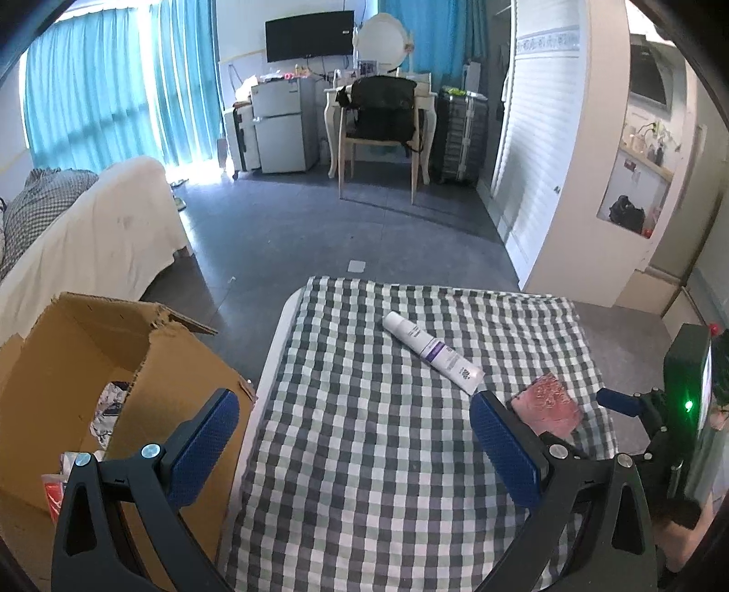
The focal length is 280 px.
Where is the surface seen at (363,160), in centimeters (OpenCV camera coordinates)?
(9.2, -130.3, 217.3)

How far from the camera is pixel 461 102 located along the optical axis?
1.372m

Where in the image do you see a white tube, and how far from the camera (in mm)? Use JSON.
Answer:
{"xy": [431, 351], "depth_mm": 265}

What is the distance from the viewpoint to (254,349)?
92.5 centimetres

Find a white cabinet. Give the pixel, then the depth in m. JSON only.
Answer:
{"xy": [565, 158], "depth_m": 0.663}

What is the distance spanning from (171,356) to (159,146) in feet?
11.447

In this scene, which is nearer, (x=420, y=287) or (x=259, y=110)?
(x=420, y=287)

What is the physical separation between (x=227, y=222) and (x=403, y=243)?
1080mm

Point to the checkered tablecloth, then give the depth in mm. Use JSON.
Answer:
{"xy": [365, 456], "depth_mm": 206}

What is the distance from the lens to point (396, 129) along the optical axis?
124.3 centimetres

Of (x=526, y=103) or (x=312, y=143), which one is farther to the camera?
(x=312, y=143)

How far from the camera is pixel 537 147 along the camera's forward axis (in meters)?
0.876

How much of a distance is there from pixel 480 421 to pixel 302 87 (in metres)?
2.307

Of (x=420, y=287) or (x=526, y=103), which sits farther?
(x=526, y=103)

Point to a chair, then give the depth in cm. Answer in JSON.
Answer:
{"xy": [380, 142], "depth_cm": 133.5}

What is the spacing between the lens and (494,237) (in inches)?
54.41

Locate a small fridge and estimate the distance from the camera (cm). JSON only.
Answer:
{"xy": [283, 128], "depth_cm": 175.9}

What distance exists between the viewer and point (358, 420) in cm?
22.8

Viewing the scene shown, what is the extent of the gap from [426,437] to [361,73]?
2300 millimetres

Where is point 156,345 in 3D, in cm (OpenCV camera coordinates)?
(-12.8, 2.2, 15.0)

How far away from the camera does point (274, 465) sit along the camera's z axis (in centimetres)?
19.4

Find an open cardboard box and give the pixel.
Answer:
(91, 364)

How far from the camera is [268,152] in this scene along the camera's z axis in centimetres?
192.3
